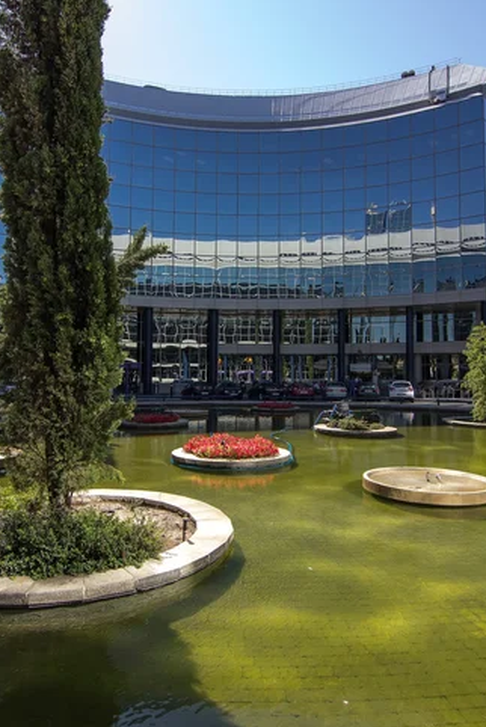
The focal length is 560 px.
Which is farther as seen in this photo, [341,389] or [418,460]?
[341,389]

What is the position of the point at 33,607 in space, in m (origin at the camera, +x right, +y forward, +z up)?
(-2.12, 5.70, -2.46)

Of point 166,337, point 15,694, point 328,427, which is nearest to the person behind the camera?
point 15,694

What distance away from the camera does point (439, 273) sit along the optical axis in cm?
4758

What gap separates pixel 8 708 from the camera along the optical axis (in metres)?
4.10

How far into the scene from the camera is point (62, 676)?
15.0 feet

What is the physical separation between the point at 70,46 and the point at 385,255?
46328 millimetres

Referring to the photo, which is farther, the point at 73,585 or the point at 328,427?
the point at 328,427

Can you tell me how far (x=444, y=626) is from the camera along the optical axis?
555 centimetres

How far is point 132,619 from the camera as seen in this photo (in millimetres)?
5622

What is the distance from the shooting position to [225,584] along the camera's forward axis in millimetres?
6565

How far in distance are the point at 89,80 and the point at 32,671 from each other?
665 centimetres

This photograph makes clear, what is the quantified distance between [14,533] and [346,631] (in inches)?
152

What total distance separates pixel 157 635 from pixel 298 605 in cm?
157

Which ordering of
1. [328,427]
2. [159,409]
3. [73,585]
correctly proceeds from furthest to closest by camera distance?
[159,409]
[328,427]
[73,585]

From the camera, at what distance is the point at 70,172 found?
690 cm

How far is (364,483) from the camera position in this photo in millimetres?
11681

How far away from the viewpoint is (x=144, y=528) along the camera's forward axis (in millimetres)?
7019

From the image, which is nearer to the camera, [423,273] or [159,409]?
[159,409]

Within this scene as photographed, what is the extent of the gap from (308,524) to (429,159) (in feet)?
152

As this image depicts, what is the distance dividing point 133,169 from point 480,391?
123 ft

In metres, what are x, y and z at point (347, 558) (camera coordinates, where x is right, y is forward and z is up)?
(1.40, 7.52, -2.61)

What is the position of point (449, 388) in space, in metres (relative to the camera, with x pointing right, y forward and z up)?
(17.08, 46.52, -2.05)
